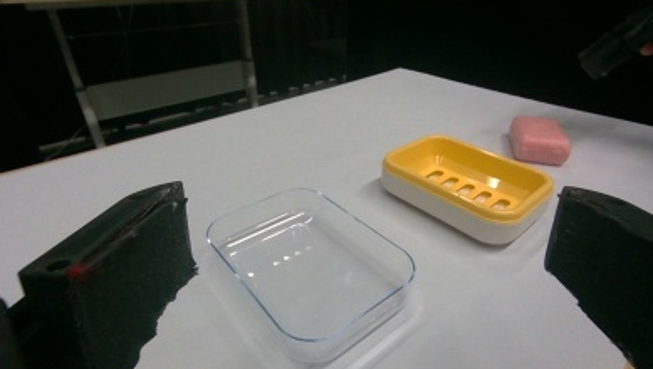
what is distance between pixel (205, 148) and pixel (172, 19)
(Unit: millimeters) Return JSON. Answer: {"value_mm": 1734}
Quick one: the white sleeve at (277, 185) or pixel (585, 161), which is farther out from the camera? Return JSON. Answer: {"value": null}
